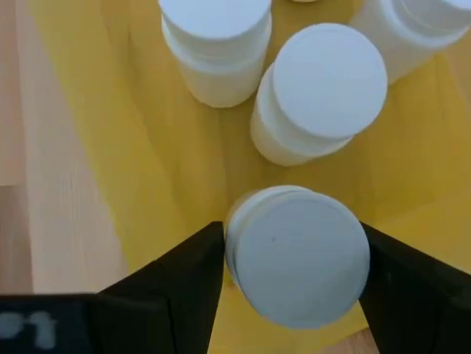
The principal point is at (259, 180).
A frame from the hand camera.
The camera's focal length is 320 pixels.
Q1. Express the bottle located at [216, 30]'s location in a fingertip-centered frame whose axes match the camera (x forward, y left, z up). Units: cm.
A1. (-1.5, 2.3, 6.4)

